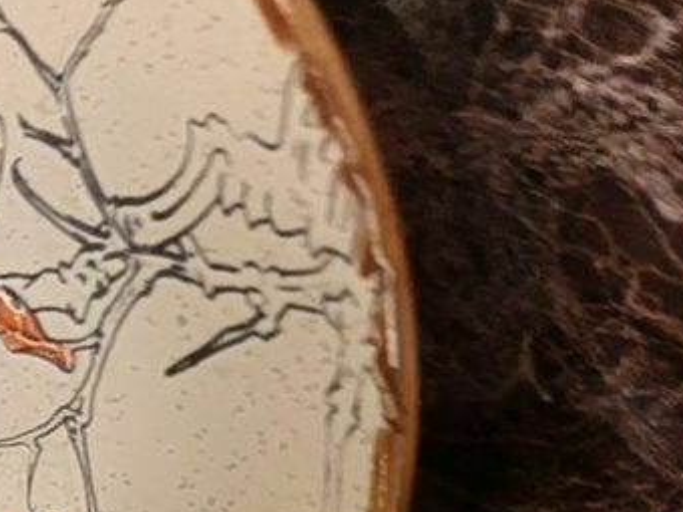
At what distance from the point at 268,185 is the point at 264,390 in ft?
0.076

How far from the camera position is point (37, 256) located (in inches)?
3.56

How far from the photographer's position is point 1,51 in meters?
0.085

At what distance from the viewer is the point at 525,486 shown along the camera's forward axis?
8.4 centimetres

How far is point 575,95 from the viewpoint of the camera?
0.247 ft

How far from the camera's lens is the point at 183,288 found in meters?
0.081

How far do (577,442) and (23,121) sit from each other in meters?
0.085

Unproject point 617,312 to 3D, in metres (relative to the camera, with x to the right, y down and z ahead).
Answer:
(0.033, 0.006, 0.078)

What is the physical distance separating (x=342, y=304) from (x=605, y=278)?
3.4cm

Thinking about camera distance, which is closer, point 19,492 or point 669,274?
point 669,274

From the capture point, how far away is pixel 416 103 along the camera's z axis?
8.1 cm

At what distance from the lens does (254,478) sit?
7.8 centimetres

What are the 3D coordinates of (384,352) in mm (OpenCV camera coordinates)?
(4, 9, 62)

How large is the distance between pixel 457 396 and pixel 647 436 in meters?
0.025

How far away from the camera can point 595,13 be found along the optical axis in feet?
0.240

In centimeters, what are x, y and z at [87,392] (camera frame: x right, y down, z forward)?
(-3.6, 1.9, 9.1)

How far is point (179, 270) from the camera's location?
0.264ft

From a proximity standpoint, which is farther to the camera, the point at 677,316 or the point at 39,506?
the point at 39,506

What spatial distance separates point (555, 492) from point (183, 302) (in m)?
0.053

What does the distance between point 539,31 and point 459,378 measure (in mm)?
43

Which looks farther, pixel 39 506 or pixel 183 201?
pixel 39 506
